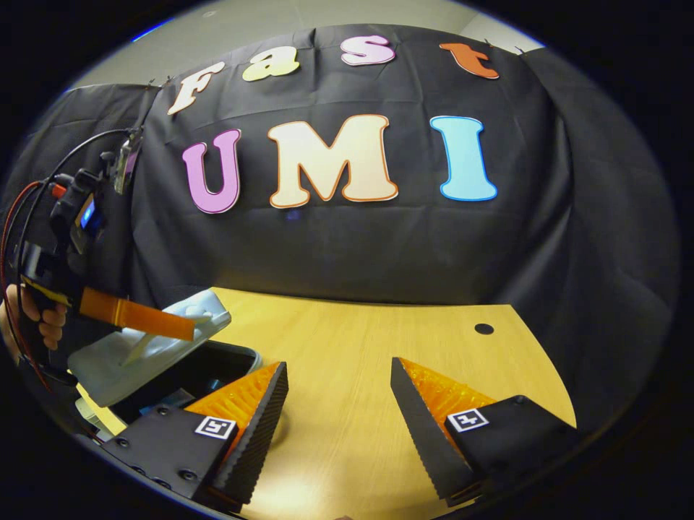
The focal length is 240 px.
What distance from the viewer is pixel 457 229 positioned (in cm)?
61.3

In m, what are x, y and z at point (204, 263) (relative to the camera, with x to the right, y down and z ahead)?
(-0.543, 0.011, 0.770)

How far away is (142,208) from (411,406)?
1.182 meters

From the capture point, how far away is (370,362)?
0.454 metres

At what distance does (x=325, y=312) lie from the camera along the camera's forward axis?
0.675 meters

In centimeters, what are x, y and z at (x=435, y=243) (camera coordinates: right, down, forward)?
(25.6, -5.6, 63.4)

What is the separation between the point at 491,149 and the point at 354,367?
2.565 feet

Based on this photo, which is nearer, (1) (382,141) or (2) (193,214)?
(1) (382,141)

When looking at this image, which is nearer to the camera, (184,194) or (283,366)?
(283,366)

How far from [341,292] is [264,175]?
0.483 metres

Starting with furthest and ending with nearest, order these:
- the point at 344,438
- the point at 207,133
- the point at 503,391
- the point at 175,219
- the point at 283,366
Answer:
the point at 175,219, the point at 207,133, the point at 503,391, the point at 344,438, the point at 283,366

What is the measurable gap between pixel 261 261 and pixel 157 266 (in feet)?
1.893

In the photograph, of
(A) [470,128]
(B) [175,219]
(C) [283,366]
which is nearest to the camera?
(C) [283,366]

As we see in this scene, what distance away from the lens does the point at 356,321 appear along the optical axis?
2.039 feet

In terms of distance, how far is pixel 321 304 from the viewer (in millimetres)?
721

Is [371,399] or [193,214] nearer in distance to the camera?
[371,399]

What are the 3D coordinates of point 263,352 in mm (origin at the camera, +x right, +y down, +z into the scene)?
(-194, 247, 479)

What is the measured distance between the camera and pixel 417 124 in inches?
22.13

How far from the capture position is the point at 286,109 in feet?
1.922

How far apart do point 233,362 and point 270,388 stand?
369 millimetres

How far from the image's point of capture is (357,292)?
0.722 meters

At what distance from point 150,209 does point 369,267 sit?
0.958 metres

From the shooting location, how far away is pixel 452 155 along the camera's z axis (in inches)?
22.27
